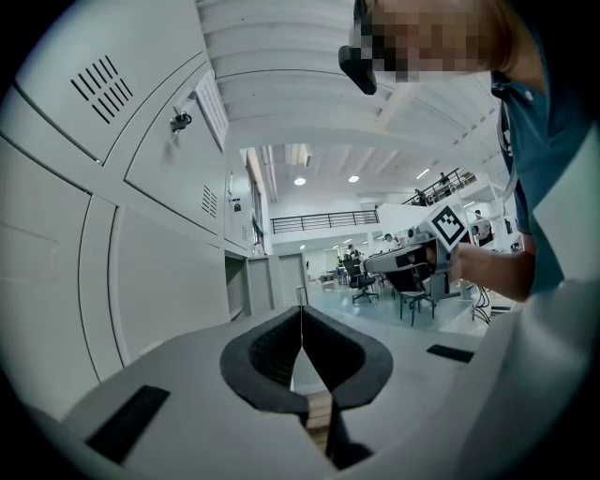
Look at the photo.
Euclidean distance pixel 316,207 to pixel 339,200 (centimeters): 111
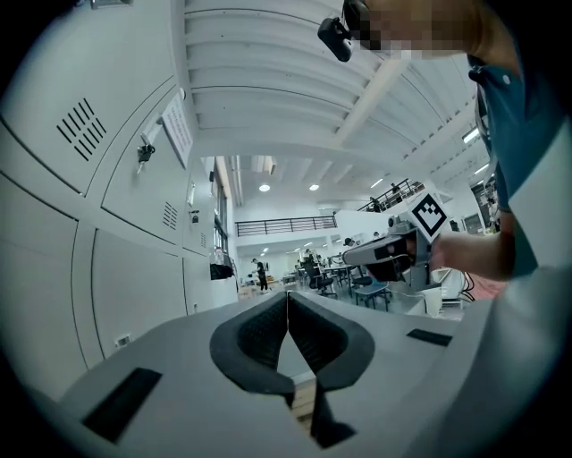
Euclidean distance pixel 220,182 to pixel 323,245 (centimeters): 493
